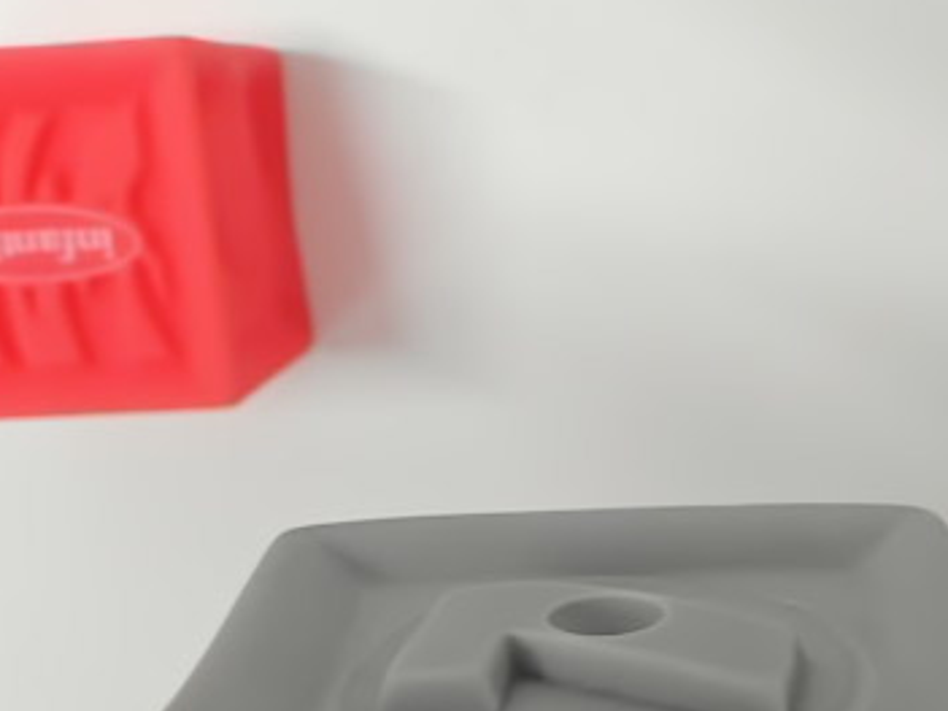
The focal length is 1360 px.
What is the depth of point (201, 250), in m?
0.204
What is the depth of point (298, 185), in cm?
25.2
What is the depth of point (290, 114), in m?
0.249
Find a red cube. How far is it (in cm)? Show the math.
Pixel: (68, 217)
Edges: (55, 48), (79, 409)
Span in pixels = sqrt((79 - 55)**2 + (409 - 48)**2) = 362 px
Real span ~ 5.3 cm
Distance from the camera = focal length * real span / span in pixels = 1360 * 5.3 / 362 = 19.9 cm
